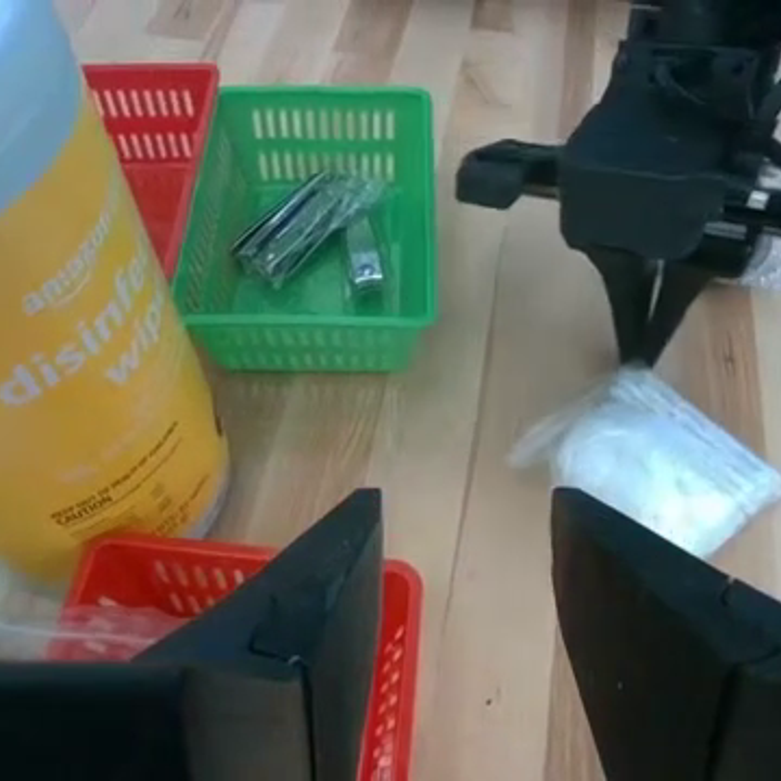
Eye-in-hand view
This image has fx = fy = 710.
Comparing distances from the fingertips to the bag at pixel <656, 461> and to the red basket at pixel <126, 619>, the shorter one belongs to the red basket.
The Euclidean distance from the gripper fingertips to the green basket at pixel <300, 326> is 194 mm.
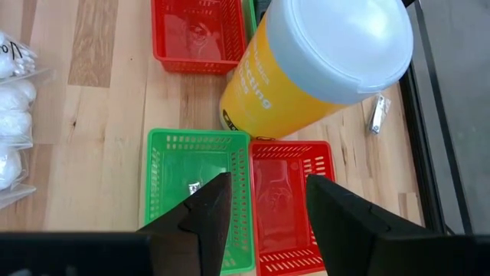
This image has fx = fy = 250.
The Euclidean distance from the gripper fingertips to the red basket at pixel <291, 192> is 259 mm.
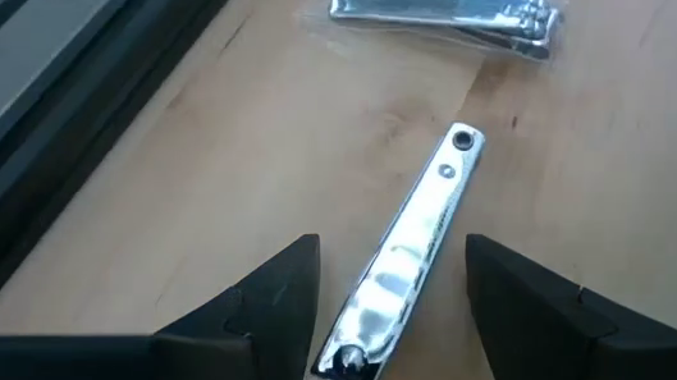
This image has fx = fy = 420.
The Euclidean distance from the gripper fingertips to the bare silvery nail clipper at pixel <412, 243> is 4 mm.
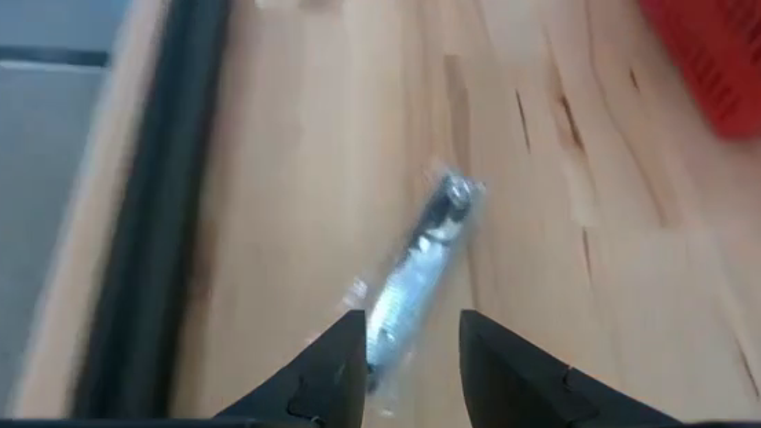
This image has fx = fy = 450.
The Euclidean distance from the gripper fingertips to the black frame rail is 95 mm.
